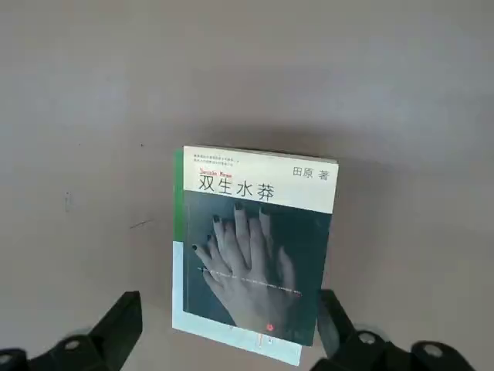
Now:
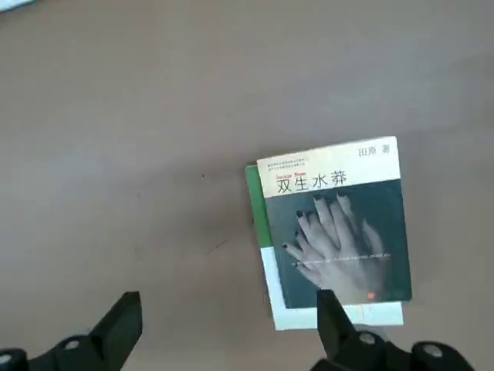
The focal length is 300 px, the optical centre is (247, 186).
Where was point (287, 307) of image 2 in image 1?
[184, 309]
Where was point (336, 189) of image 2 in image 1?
[259, 204]
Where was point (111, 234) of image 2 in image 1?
[41, 178]
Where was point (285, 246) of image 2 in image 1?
[194, 247]
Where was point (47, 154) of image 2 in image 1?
out of view
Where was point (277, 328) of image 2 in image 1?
[173, 326]
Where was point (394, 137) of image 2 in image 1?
[336, 165]
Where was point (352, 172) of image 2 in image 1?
[281, 191]
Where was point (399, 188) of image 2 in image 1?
[327, 224]
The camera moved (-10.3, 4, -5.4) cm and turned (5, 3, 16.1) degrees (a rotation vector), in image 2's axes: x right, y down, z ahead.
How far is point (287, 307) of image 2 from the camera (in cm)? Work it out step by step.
In image 1: (184, 309)
Lens distortion: small
Without the rotation = (184, 309) rotated by (-5, -3, -16.1) degrees = (207, 358)
Parallax in x = 207 − 287 = -80 px
Pixels from centre = 207 − 247 = -40 px
Depth = (focal length × move right − pixels from centre × move ahead) / parallax = (300 × (-10.3) − (-40) × (-5.4)) / (-80) = (-3090 − 216) / (-80) = -3306 / (-80) = 41.3 cm
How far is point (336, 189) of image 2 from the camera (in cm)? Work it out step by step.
In image 1: (259, 204)
Lens distortion: small
Without the rotation = (259, 204) rotated by (-5, -3, -16.1) degrees = (252, 228)
Parallax in x = 252 − 336 = -84 px
Pixels from centre = 252 − 247 = 5 px
Depth = (focal length × move right − pixels from centre × move ahead) / parallax = (300 × (-10.3) − 5 × (-5.4)) / (-84) = (-3090 − (-27)) / (-84) = -3063 / (-84) = 36.5 cm
